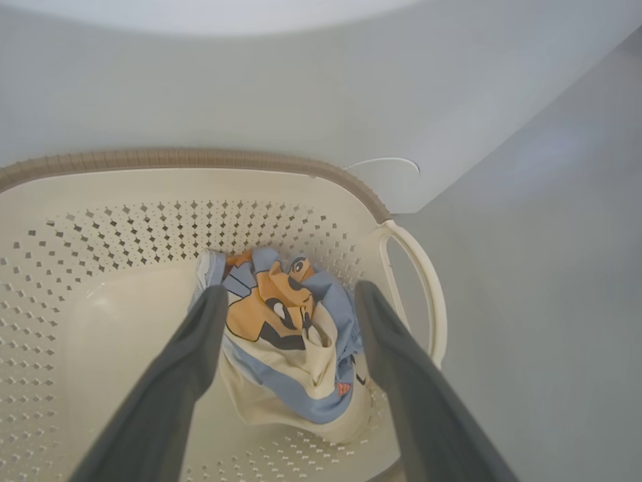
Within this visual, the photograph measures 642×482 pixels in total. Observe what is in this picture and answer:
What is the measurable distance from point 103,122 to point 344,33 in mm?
148

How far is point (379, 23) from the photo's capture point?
17.3 centimetres

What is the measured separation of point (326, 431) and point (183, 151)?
219 mm

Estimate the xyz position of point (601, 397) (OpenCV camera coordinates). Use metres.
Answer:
(0.365, 0.204, 0.444)

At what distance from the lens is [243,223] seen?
0.298 m

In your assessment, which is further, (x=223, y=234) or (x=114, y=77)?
(x=223, y=234)

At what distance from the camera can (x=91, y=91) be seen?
0.164 metres

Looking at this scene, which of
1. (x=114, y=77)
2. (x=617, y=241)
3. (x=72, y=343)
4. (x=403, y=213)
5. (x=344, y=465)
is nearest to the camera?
(x=114, y=77)

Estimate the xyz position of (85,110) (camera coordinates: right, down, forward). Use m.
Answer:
(-0.132, -0.073, 0.174)

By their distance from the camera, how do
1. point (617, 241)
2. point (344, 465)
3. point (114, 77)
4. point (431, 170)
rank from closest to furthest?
point (114, 77)
point (344, 465)
point (431, 170)
point (617, 241)

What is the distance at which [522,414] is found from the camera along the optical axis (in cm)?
39.2

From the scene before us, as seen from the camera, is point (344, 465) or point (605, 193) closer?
point (344, 465)

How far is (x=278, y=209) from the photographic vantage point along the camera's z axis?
28.9 cm

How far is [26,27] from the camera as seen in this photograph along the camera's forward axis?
0.421 feet

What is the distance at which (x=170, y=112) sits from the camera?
7.52 inches

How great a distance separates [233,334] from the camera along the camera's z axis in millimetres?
268

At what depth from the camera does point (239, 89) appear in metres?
0.189

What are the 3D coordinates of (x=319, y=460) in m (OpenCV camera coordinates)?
(-0.001, 0.149, 0.225)

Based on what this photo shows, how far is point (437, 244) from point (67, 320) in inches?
16.69

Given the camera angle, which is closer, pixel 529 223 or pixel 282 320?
pixel 282 320

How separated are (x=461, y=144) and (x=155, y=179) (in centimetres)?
25.7

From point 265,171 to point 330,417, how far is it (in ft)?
0.590

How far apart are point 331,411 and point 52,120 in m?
0.244
